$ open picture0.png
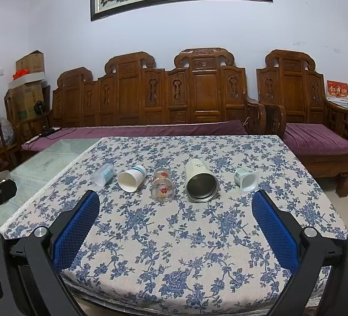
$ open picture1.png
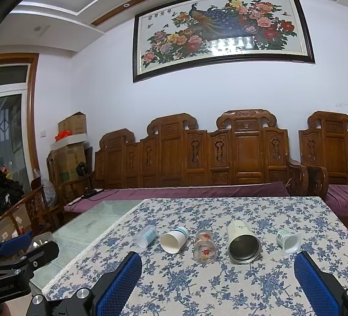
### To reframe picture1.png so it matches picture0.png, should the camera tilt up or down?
down

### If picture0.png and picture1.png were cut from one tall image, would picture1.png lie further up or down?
up

